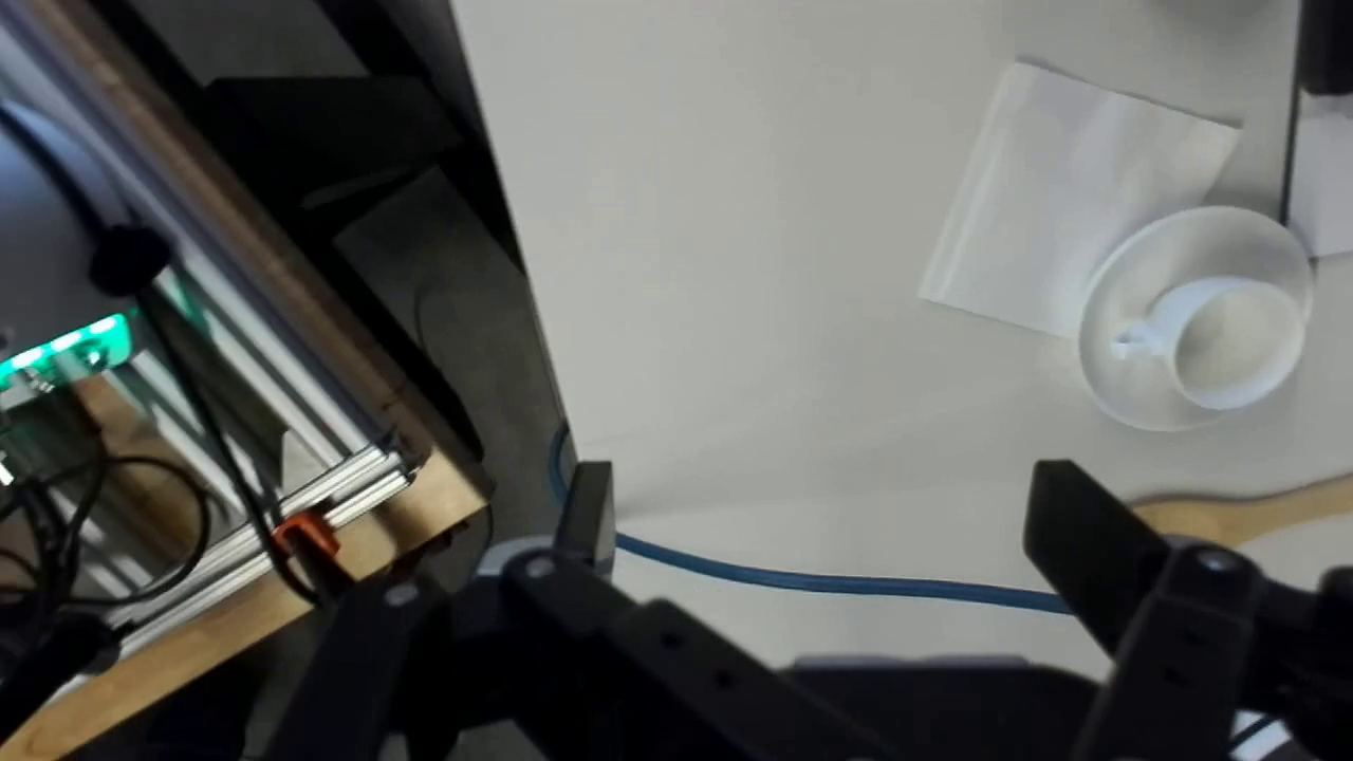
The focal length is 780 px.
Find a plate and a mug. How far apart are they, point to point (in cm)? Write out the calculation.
Plate: pixel (1193, 244), depth ≈ 39.4 cm
Mug: pixel (1230, 344), depth ≈ 41.2 cm
Difference in the image plane ≈ 5.9 cm
Depth difference = 41.2 − 39.4 = 1.8 cm
Straight-line distance = √(difference in the image plane² + depth difference²) = √(5.9² + 1.8²) = 6.2 cm
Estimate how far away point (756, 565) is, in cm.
49.5
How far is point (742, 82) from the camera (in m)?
0.380
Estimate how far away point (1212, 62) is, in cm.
37.2
